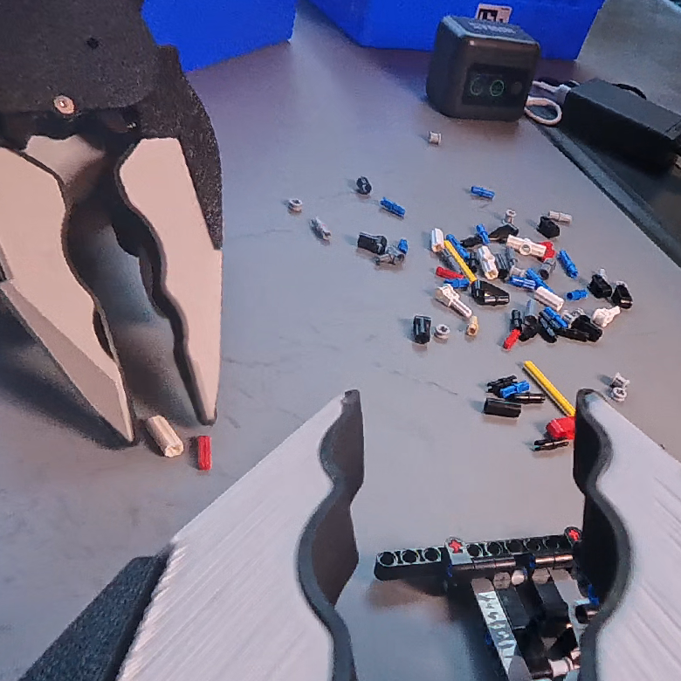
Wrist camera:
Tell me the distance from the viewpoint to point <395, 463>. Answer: Roughly 28.5 centimetres from the viewpoint.
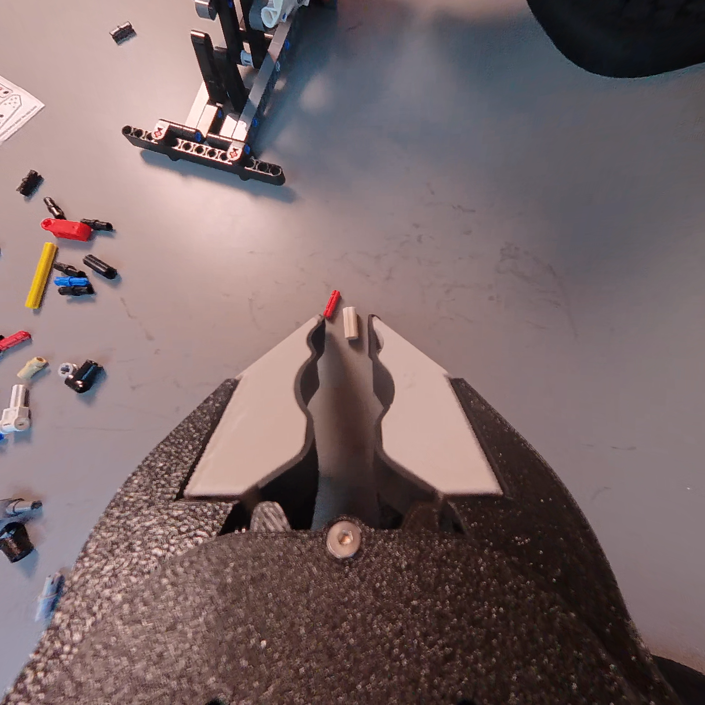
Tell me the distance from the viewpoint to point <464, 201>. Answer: Roughly 17.4 centimetres from the viewpoint.
